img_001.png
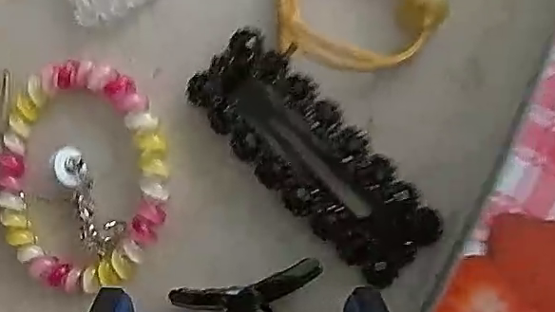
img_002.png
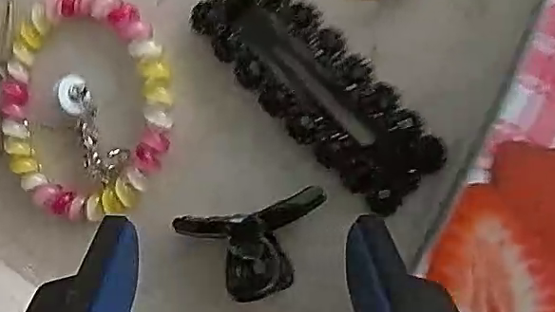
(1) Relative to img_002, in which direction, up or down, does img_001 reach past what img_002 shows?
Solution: up
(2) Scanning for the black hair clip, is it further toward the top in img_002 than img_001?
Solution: yes
